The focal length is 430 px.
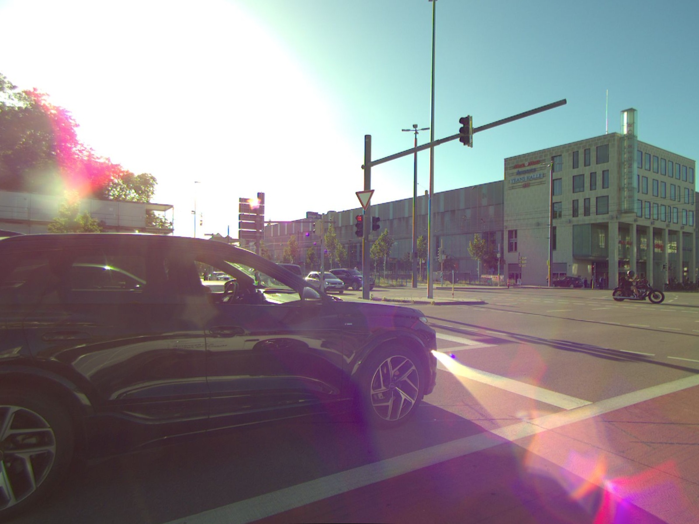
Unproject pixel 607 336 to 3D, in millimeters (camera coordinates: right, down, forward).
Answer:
(5553, 1540, 9307)

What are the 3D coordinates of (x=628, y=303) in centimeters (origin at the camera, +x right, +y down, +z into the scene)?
(1203, 173, 1868)

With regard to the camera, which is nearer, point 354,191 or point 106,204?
point 354,191

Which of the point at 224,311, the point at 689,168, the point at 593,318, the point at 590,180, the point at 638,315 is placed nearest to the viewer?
the point at 224,311

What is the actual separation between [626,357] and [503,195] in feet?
235

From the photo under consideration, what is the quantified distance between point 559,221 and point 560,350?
65.7 meters

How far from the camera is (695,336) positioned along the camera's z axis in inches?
370

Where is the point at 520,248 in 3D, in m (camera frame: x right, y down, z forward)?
(28.17, -2.19, 71.46)

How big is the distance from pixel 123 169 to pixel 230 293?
67.9m

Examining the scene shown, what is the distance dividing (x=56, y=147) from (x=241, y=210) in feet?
96.0

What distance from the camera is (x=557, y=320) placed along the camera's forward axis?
1186 cm

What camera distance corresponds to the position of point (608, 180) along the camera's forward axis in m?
60.9

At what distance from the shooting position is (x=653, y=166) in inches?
2657

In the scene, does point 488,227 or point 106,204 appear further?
point 488,227

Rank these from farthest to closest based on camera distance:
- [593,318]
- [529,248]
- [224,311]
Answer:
[529,248], [593,318], [224,311]

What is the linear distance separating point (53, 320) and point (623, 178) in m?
70.5

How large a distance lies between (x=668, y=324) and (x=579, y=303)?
6920mm

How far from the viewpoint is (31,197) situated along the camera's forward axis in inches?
1593

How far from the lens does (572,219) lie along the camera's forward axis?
64.7 metres

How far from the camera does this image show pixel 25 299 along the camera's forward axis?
253 centimetres

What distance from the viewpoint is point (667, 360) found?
22.8 feet

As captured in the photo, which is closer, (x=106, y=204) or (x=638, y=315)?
(x=638, y=315)

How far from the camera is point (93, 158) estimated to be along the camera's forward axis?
61.4 m
